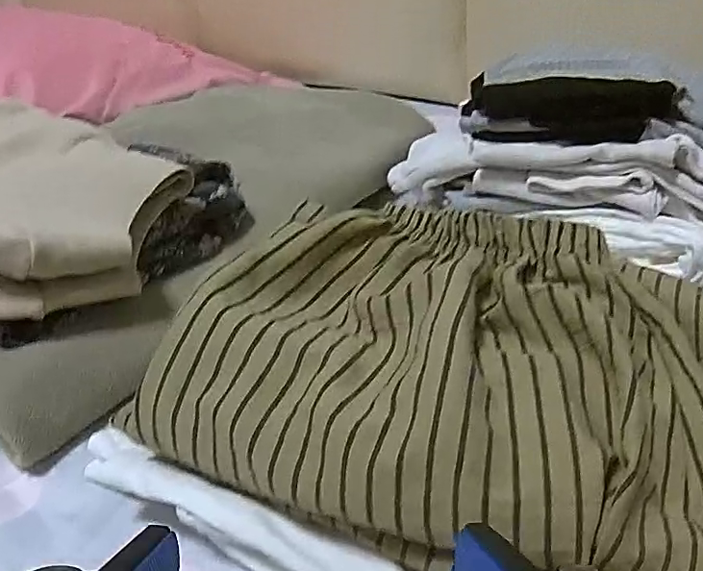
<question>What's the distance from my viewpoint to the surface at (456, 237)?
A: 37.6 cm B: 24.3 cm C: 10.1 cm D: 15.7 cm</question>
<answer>A</answer>
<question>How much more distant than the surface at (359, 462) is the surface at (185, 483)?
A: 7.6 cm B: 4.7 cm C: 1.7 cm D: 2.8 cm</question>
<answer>B</answer>
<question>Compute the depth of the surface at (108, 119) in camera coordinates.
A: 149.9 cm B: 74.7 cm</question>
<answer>B</answer>
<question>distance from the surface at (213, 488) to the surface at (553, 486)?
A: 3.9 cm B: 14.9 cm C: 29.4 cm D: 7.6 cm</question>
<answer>B</answer>
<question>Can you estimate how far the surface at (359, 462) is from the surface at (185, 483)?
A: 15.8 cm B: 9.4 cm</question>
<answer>B</answer>
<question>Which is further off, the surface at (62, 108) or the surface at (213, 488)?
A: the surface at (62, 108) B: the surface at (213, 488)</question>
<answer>A</answer>
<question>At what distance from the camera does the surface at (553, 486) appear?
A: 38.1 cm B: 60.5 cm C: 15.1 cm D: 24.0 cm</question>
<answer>D</answer>
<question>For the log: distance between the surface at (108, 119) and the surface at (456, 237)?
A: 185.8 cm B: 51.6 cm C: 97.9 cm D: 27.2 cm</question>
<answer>B</answer>
